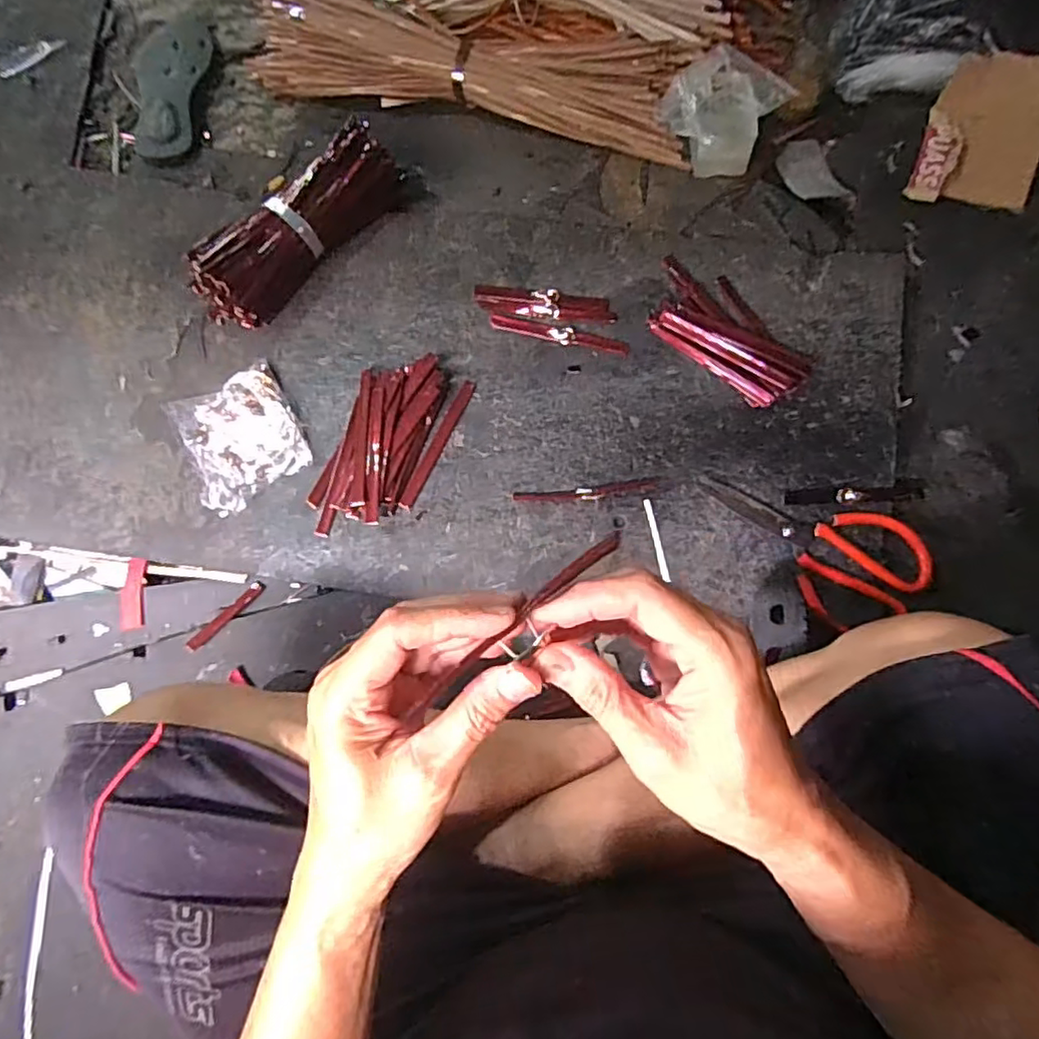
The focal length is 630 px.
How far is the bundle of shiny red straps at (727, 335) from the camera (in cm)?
64.0
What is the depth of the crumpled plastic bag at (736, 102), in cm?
71.8
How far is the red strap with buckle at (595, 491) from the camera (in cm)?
61.5
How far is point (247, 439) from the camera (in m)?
0.634
